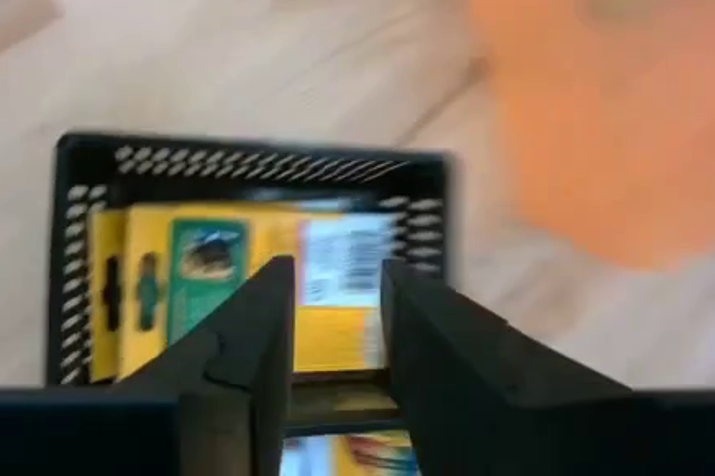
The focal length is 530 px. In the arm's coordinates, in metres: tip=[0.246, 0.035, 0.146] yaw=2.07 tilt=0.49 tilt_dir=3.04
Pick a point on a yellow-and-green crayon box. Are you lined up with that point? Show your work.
Yellow-and-green crayon box: pixel (204, 263)
Going straight down, the gripper lands at: (235, 245)
Offset right in the picture ≈ -0.013 m
Offset up in the picture ≈ -0.007 m
Picture right, in the arm's axes = (cos(yaw), sin(yaw)) = (cos(2.07), sin(2.07)) = (-0.479, 0.878)
Picture up, in the arm's axes = (-sin(yaw), cos(yaw)) = (-0.878, -0.479)
Move = offset right × picture right + offset up × picture up = -0.013 × (-0.479, 0.878) + (-0.007) × (-0.878, -0.479) = (0.012, -0.008) m
Goal = tip + move = (0.246, 0.035) + (0.012, -0.008) = (0.258, 0.027) m
Length of the move = √(0.012² + (-0.008)²) = 0.014 m
Lined up (within 0.02 m)? 0.014 < 0.02, so yes
